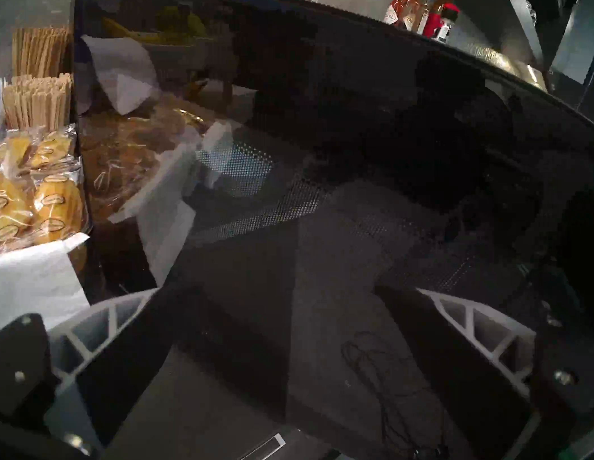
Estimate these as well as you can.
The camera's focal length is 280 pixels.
If I'm looking through this camera, how far away is the spot at column 82, row 373?
A: 5.1 cm B: 8.9 cm
-> A
The spot at column 258, row 436 — depth?
A: 23.6 cm B: 50.9 cm C: 10.9 cm
-> A
From the camera's point of view, is the spot at column 53, row 13 or the spot at column 437, row 25 farther away?
A: the spot at column 53, row 13 B: the spot at column 437, row 25
-> B
Say which is nearer to the lens: the spot at column 499, row 36 or the spot at column 466, row 326.
A: the spot at column 466, row 326 B: the spot at column 499, row 36
-> A
What's the camera depth reading for the spot at column 42, row 275?
A: 11.2 cm B: 19.1 cm
-> B
From the spot at column 499, row 36, how far is the spot at column 437, row 25?
A: 46.8 cm B: 22.5 cm C: 97.4 cm
-> C
I'm wondering how far the spot at column 82, row 373 is from the spot at column 42, row 275.
A: 21.3 cm B: 36.9 cm
-> A
